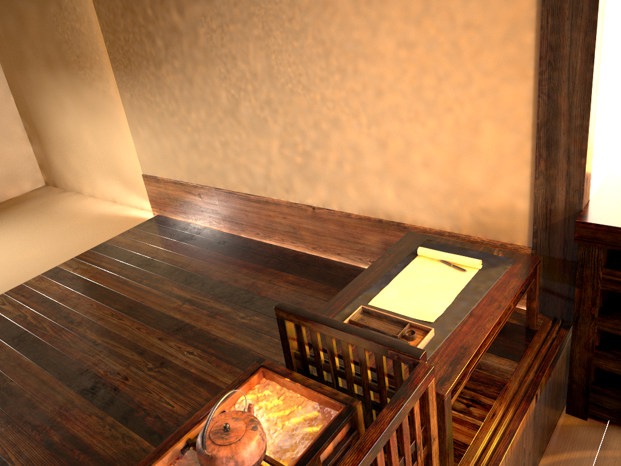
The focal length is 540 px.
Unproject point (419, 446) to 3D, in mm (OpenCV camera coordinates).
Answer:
(303, 639, 1497)

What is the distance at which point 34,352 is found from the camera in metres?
2.65

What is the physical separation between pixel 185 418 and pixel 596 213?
1761 mm

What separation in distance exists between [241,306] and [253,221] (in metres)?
0.75

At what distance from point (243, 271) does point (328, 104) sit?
1.08 m

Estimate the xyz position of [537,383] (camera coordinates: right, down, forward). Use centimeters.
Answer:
(85, 62, 201)

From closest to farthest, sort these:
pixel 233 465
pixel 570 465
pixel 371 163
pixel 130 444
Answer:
pixel 233 465 → pixel 130 444 → pixel 570 465 → pixel 371 163

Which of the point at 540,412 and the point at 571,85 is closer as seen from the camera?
the point at 571,85

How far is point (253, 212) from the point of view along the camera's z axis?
131 inches

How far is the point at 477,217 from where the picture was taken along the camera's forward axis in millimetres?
2389

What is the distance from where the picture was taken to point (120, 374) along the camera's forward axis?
2.40 meters

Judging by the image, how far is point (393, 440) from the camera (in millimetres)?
1358

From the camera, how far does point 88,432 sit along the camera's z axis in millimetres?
2110

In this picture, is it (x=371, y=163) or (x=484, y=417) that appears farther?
(x=371, y=163)

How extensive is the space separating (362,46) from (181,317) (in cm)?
159

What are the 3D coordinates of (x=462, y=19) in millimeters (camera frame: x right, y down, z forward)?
(585, -761, 2069)

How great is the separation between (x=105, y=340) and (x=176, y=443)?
1.22 metres

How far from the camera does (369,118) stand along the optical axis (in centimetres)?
252

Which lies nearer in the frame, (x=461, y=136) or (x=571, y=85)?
(x=571, y=85)

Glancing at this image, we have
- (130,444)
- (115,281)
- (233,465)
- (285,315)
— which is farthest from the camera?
(115,281)

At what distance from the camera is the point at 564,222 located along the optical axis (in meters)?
2.14

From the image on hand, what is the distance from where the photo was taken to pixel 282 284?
9.51 feet

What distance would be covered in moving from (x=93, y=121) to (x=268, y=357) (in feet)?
9.01
